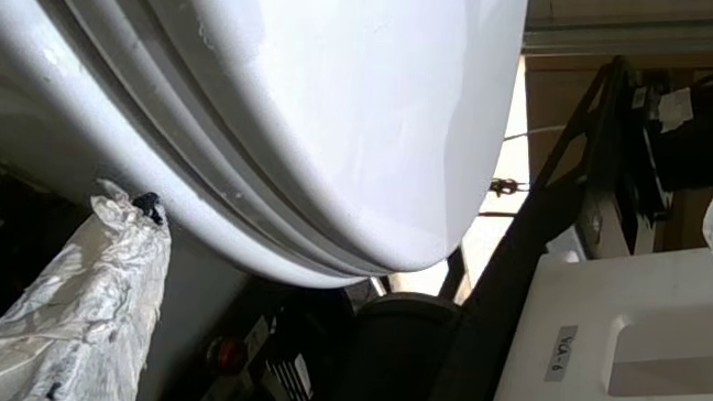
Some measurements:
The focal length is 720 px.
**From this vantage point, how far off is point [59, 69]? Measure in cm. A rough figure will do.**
15 centimetres

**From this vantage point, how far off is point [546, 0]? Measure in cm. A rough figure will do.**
129 centimetres

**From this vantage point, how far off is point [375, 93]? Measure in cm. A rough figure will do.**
22 centimetres

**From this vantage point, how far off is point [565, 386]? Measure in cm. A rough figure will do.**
35 centimetres

